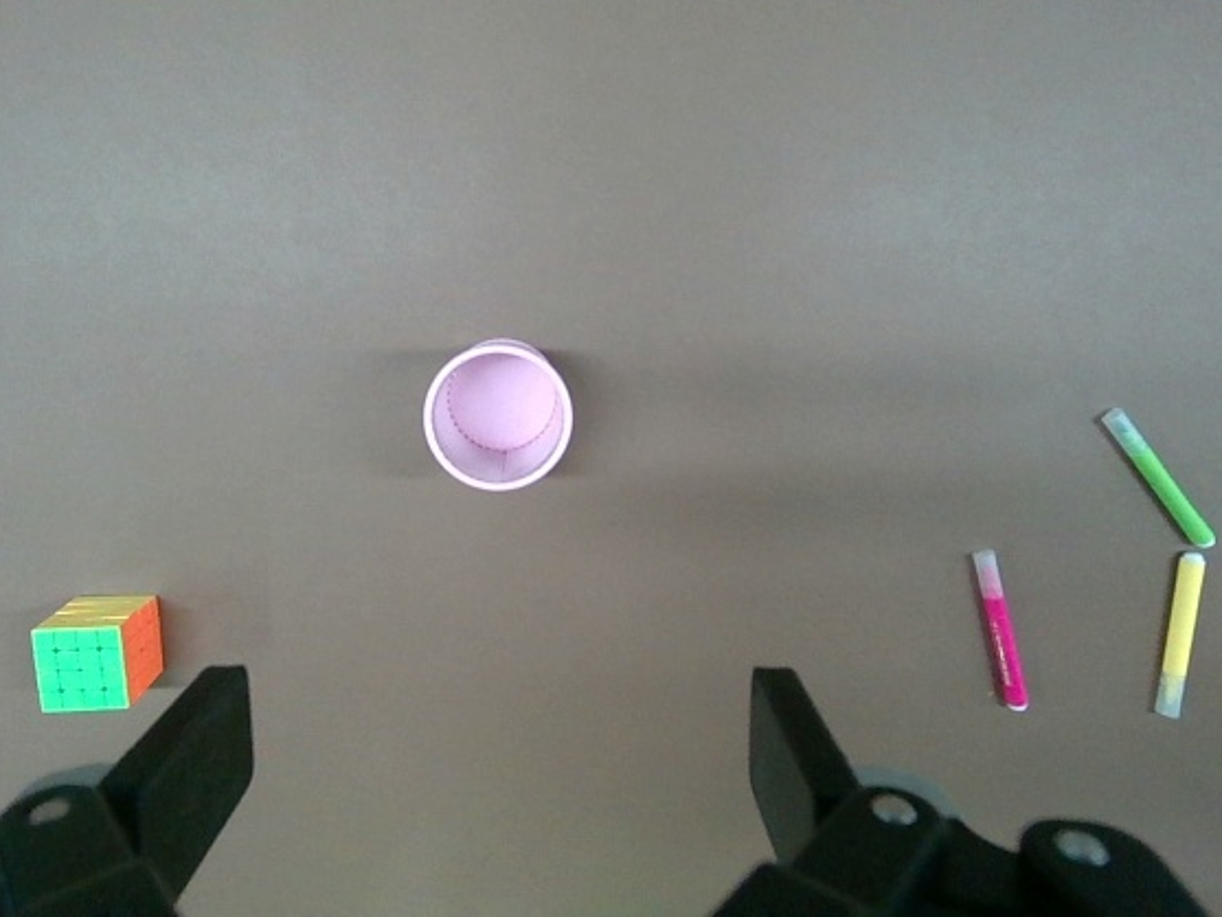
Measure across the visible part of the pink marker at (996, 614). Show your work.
True size ≈ 12.8 cm
Opposite edges: (982, 552), (1017, 708)
Apparent size = √((1017 − 982)² + (708 − 552)²) = 160 px
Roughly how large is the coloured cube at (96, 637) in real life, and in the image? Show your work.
True size ≈ 7.9 cm
Opposite edges: (94, 596), (100, 708)
Apparent size = √((100 − 94)² + (708 − 596)²) = 112 px
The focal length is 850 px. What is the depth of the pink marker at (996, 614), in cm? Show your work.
Distance from the camera = focal length × true size / apparent size = 850 × 12.8 / 160 = 68.0 cm
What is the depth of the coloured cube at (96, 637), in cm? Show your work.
Distance from the camera = focal length × true size / apparent size = 850 × 7.9 / 112 = 60.0 cm
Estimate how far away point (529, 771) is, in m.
0.657
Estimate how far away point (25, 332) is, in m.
0.598
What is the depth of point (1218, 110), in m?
0.602
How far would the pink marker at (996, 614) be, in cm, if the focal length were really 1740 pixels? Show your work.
Distance from the camera = focal length × true size / apparent size = 1740 × 12.8 / 160 = 139.2 cm
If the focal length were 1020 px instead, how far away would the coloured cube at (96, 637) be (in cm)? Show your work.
Distance from the camera = focal length × true size / apparent size = 1020 × 7.9 / 112 = 71.9 cm
